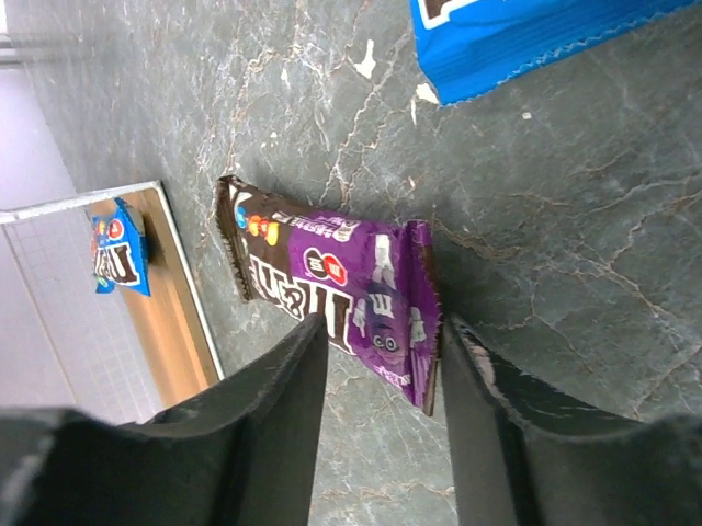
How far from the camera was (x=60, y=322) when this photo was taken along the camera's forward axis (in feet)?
1.914

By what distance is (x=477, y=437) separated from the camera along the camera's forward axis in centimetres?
7.8

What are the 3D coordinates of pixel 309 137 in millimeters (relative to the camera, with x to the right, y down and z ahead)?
(-15, -46, 177)

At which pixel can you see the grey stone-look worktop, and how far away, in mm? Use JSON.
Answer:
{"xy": [629, 274], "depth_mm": 99}

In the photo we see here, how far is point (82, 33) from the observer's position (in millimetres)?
349

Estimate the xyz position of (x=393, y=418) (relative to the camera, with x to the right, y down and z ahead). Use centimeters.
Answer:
(1.8, 6.4, 19.4)

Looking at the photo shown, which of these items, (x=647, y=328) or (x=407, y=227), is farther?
(x=407, y=227)

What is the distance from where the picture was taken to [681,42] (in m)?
0.079

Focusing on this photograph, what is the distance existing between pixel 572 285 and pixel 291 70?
12.2 cm

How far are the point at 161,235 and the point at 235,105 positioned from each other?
139 millimetres

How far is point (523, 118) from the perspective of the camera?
4.25 inches

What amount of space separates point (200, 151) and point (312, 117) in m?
0.108

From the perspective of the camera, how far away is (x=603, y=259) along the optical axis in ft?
0.338

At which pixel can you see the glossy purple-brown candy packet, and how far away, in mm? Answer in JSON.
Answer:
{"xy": [338, 281], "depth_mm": 150}

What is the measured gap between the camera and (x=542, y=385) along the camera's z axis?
8.6 centimetres

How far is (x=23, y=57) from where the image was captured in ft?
1.749

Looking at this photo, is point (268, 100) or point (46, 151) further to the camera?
point (46, 151)

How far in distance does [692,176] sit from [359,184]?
0.100 metres

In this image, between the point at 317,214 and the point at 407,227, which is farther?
the point at 317,214
